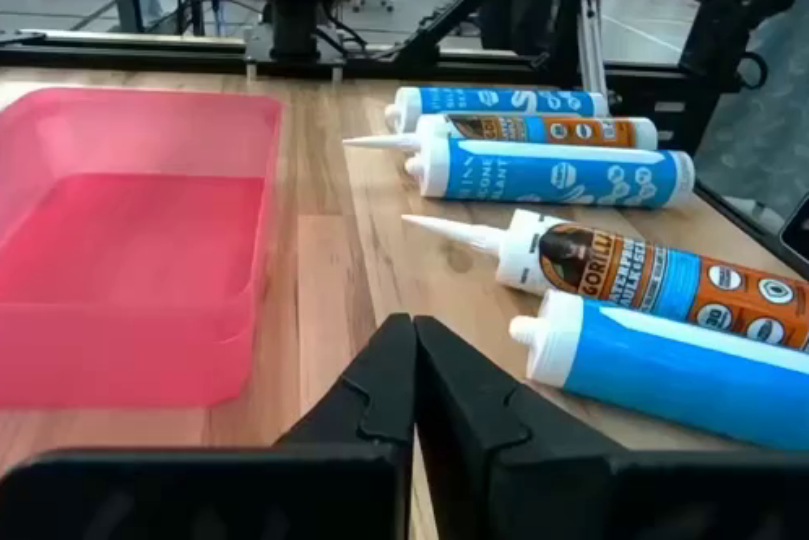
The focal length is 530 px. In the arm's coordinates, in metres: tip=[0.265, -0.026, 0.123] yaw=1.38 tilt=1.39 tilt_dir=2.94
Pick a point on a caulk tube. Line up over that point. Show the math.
Caulk tube: pixel (770, 396)
Spot straight below the gripper: below the image
Error right in the image ~ 0.183 m
Error up in the image ~ 0.091 m
Image right, in the arm's axes = (cos(yaw), sin(yaw)) = (cos(1.38), sin(1.38)) = (0.190, 0.982)
Image up, in the arm's axes = (-sin(yaw), cos(yaw)) = (-0.982, 0.190)
Move = error right * image right + error up * image up = 0.183 * (0.190, 0.982) + 0.091 * (-0.982, 0.190) = (-0.055, 0.197) m
Goal = tip + move = (0.265, -0.026) + (-0.055, 0.197) = (0.210, 0.171) m
Length of the move = sqrt((-0.055)**2 + 0.197**2) = 0.205 m
Lined up before the move (within 0.02 m)? 0.205 >= 0.02, so no
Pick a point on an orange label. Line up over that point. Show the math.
Orange label: pixel (710, 293)
Spot straight below the gripper: below the image
Error right in the image ~ 0.188 m
Error up in the image ~ 0.161 m
Image right, in the arm's axes = (cos(yaw), sin(yaw)) = (cos(1.38), sin(1.38)) = (0.190, 0.982)
Image up, in the arm's axes = (-sin(yaw), cos(yaw)) = (-0.982, 0.190)
Move = error right * image right + error up * image up = 0.188 * (0.190, 0.982) + 0.161 * (-0.982, 0.190) = (-0.122, 0.215) m
Goal = tip + move = (0.265, -0.026) + (-0.122, 0.215) = (0.143, 0.189) m
Length of the move = sqrt((-0.122)**2 + 0.215**2) = 0.247 m
Lined up before the move (within 0.02 m)? 0.247 >= 0.02, so no
